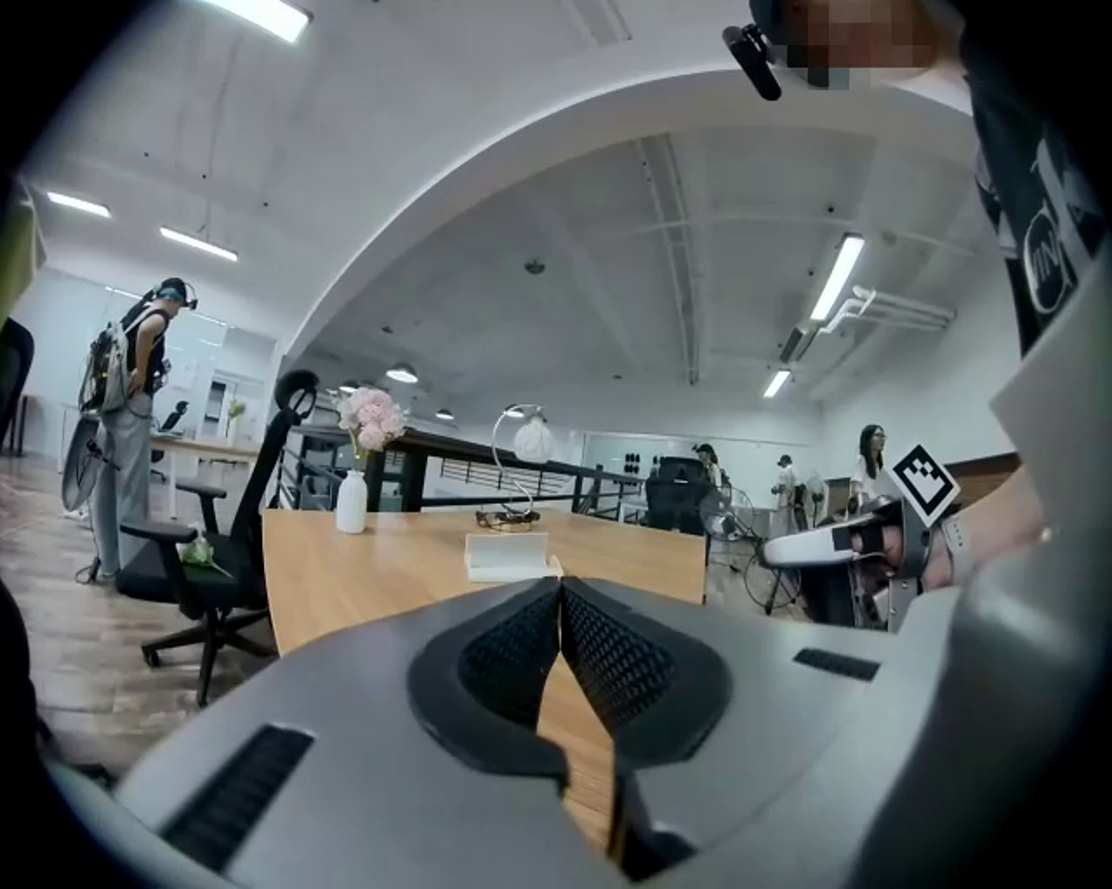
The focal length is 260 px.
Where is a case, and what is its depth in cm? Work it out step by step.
Pixel: (506, 556)
Edges: (464, 560), (548, 556)
Size in pixels = √((548 - 464)² + (560 - 556)²) = 84 px
Actual size ≈ 16.4 cm
Depth = focal length × actual size / size in pixels = 260 × 16.4 / 84 = 50.8 cm
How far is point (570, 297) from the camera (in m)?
3.380
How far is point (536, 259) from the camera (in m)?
2.228
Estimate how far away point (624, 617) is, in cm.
7.2
